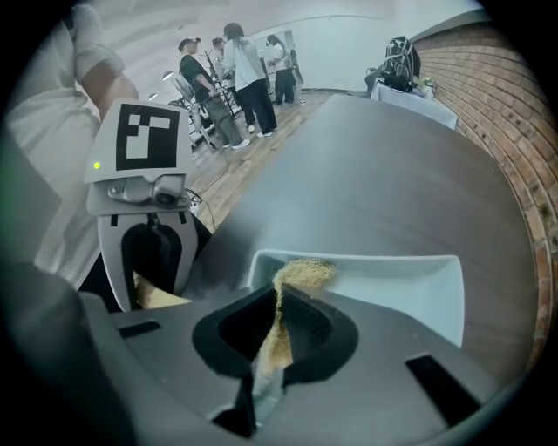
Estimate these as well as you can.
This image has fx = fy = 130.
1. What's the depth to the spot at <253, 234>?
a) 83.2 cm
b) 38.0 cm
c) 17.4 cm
c
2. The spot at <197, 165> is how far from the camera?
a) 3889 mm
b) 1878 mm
b
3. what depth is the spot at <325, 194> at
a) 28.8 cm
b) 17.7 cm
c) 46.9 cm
b
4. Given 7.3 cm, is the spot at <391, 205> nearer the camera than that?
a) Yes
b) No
b
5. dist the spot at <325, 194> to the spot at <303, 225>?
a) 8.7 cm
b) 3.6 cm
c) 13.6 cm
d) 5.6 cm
d
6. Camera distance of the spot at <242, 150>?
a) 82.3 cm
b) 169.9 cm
b
